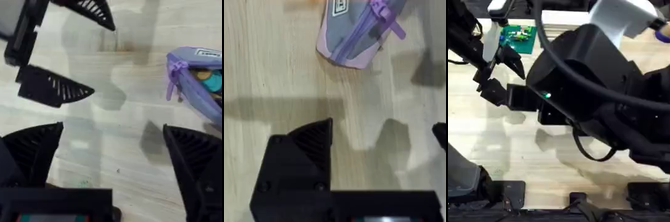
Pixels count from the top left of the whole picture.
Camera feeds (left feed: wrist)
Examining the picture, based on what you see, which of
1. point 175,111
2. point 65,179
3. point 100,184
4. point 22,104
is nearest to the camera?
point 175,111

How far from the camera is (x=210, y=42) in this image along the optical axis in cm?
35.4

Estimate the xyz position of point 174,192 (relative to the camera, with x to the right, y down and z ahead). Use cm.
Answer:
(10.3, 13.4, 37.1)

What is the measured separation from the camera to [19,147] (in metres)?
0.143

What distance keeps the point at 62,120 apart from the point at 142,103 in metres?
0.183

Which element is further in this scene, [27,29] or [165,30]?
[165,30]

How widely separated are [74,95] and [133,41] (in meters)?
0.177

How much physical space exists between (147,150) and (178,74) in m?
0.152

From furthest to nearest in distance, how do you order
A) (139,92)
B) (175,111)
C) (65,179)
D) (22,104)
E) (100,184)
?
(22,104)
(65,179)
(100,184)
(139,92)
(175,111)

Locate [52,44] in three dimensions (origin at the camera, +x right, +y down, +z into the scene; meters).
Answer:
(-0.131, -0.151, 0.505)

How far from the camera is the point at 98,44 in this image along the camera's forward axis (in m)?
0.450

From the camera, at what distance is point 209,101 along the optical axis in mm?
266

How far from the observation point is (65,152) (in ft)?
1.574

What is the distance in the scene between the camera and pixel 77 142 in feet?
1.526

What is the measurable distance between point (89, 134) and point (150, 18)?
0.248 metres

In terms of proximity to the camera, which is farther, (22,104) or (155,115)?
(22,104)

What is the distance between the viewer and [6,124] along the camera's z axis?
0.569 meters

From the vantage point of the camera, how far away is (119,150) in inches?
16.56

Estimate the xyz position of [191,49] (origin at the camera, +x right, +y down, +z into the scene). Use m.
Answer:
(0.117, -0.090, 0.327)

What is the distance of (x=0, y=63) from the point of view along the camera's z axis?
0.588 meters

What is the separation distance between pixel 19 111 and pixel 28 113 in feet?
0.102

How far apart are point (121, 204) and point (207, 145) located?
0.313 m

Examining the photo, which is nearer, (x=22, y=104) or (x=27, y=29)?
(x=27, y=29)
